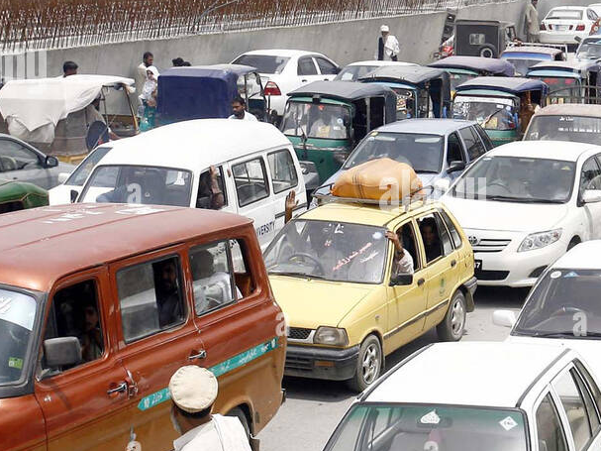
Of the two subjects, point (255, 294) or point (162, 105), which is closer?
point (255, 294)

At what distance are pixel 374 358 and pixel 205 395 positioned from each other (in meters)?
5.84

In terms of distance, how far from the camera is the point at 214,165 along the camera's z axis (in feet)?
48.2

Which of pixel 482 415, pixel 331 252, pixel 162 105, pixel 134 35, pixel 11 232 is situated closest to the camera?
pixel 482 415

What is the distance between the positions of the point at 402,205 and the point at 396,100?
8.57 metres

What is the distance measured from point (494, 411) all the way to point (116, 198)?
7.66 meters

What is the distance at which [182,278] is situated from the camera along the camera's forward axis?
923cm

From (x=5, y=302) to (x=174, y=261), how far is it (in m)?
1.51

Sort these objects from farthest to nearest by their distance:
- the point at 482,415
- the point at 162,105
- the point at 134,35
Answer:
the point at 134,35 → the point at 162,105 → the point at 482,415

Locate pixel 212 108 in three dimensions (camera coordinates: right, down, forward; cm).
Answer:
(-142, -190, 2304)

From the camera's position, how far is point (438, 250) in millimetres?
13706

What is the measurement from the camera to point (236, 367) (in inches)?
379

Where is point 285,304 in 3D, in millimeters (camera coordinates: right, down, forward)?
(-128, 693, 12317)

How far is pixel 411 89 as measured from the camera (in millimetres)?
22835

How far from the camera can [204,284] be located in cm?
955

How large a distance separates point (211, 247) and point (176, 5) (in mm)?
23323

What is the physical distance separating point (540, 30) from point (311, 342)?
38.4 m

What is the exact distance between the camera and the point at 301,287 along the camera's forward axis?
1258 cm

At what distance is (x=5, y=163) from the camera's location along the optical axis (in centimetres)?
1713

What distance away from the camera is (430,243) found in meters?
13.6

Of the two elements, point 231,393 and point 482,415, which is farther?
point 231,393

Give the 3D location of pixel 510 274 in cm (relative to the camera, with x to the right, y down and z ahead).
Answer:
(230, 53, 1525)

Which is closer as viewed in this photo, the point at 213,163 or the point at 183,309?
the point at 183,309
